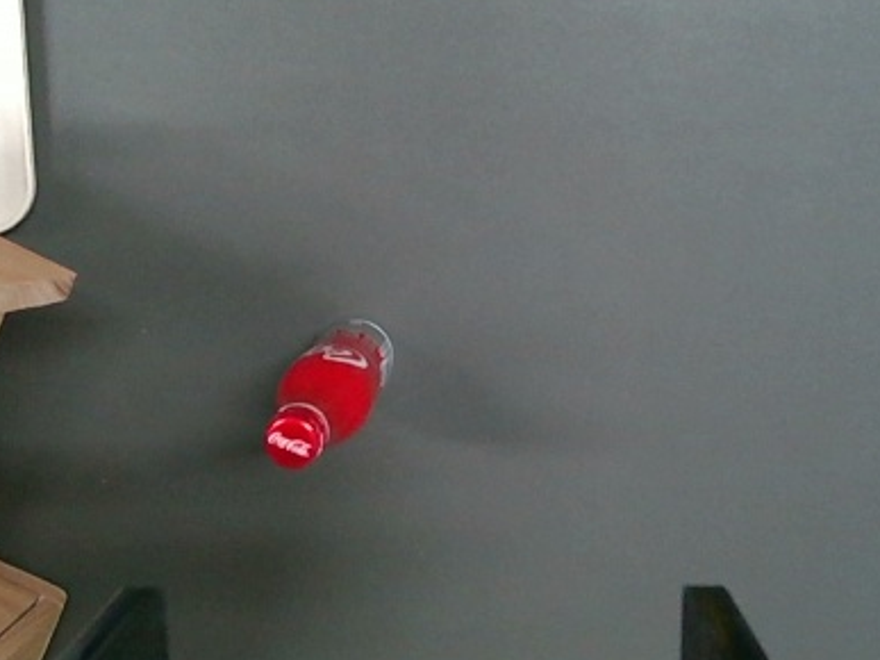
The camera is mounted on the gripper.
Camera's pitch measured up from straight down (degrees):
11°
